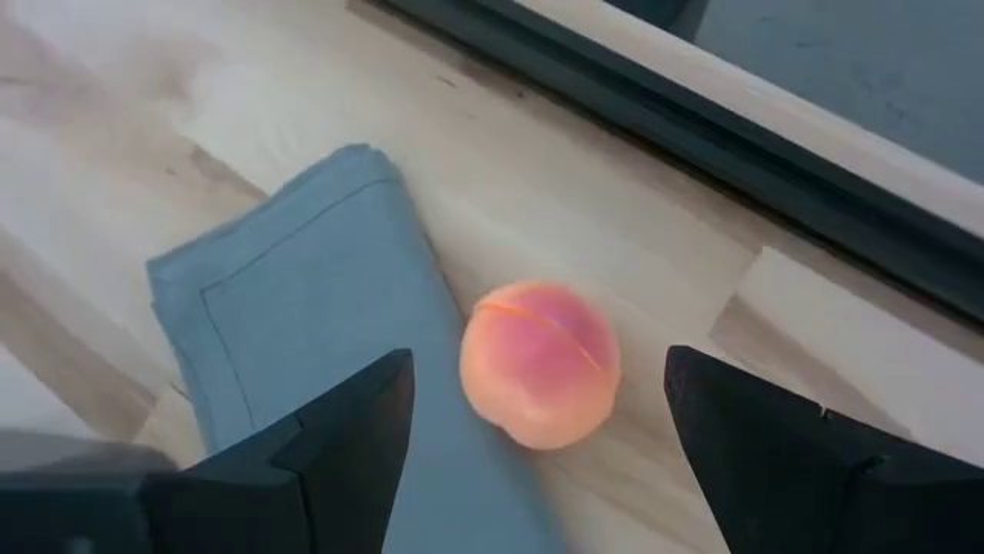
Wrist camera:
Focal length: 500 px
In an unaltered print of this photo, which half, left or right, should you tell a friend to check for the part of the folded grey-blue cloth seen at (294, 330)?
left

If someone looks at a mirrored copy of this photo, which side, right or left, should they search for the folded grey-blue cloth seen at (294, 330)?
right

